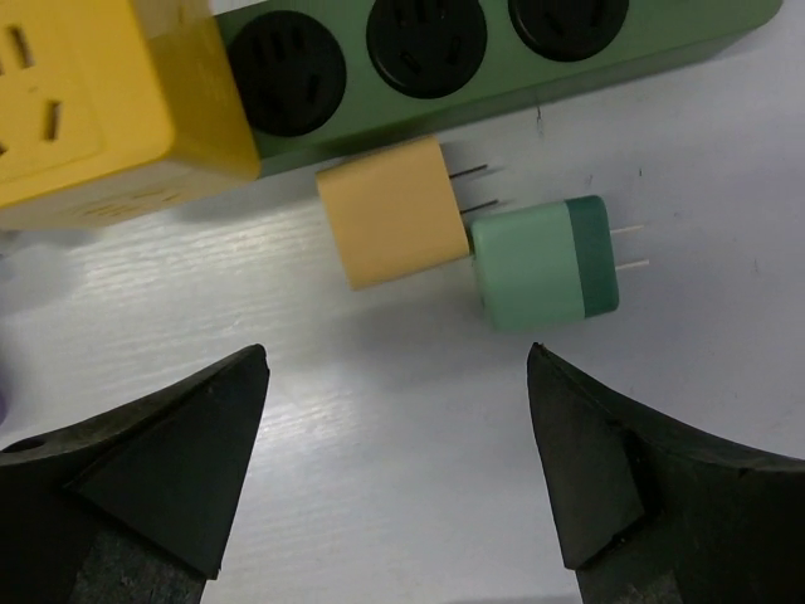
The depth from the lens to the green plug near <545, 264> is 16.3 cm.
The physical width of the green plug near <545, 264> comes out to 4.6 cm.
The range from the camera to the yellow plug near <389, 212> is 15.8 cm.
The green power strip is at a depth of 15.1 cm.
